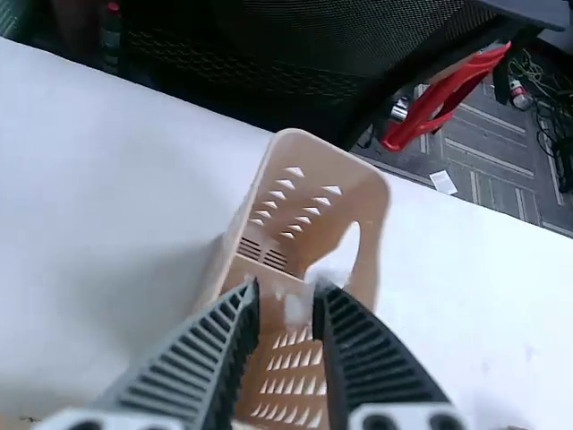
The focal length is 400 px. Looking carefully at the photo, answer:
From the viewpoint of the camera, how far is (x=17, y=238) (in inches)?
11.80

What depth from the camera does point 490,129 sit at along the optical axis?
1.800m

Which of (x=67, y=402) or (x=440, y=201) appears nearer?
(x=67, y=402)

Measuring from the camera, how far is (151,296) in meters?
0.316

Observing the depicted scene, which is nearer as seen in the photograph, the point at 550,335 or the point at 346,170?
the point at 346,170

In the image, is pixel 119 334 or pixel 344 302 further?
pixel 119 334

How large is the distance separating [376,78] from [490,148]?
1.406 m

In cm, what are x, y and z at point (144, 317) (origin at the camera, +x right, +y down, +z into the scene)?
(-10.8, 7.7, 30.8)

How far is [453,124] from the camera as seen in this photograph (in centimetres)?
172.2

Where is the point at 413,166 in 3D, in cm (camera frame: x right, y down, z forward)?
(47.6, -18.8, 153.0)

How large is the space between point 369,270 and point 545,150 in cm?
204.4

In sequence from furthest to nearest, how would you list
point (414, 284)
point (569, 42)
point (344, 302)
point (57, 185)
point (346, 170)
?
1. point (569, 42)
2. point (414, 284)
3. point (57, 185)
4. point (346, 170)
5. point (344, 302)

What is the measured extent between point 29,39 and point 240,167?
3.334 ft

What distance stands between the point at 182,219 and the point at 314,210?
0.391 ft

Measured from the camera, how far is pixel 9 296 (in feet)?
0.928

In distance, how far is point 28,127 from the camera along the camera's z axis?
1.107 ft

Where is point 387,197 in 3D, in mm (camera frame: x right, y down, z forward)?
(61, -11, 248)

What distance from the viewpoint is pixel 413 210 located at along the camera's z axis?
1.474 ft

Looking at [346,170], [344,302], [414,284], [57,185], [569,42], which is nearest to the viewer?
[344,302]

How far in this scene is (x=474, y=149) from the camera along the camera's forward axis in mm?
1707

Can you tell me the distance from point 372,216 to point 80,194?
23.4 centimetres

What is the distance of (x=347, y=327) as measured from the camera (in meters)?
0.105
